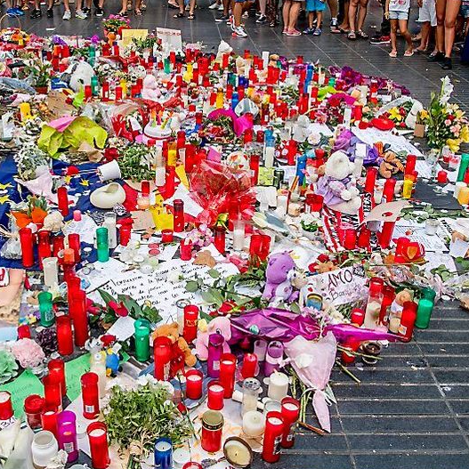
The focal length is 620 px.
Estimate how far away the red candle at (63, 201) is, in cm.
450.8
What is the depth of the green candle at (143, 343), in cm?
313.9
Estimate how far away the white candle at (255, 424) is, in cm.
271.7
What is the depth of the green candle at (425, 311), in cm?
347.9
